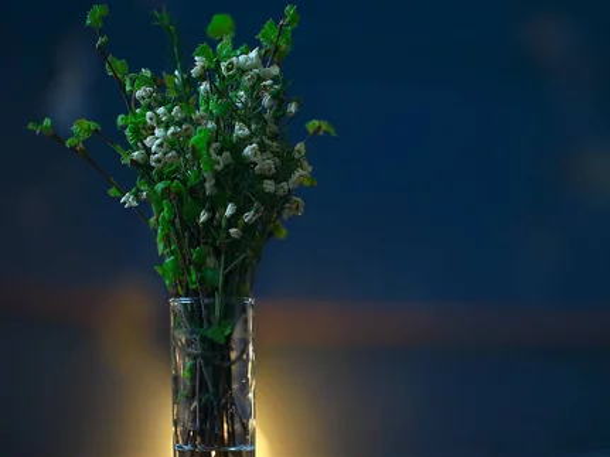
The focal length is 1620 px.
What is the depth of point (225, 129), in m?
0.857
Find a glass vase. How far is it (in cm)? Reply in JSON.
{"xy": [213, 416], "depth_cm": 84.3}
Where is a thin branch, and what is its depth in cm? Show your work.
Position in the image: (96, 169)
Opposite edges: (51, 132), (147, 222)
Apparent size = sqrt((147 - 51)**2 + (222 - 132)**2) = 132 px
True size ~ 7.0 cm
Distance = focal length * true size / apparent size = 1620 * 7.0 / 132 = 85.9 cm
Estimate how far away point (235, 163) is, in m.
0.841
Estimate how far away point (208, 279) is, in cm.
84.2
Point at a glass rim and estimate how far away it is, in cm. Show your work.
Position in the image: (210, 300)
Opposite edges: (169, 300), (254, 300)
Apparent size = 254 - 169 = 85 px
True size ~ 4.4 cm
Distance = focal length * true size / apparent size = 1620 * 4.4 / 85 = 83.9 cm
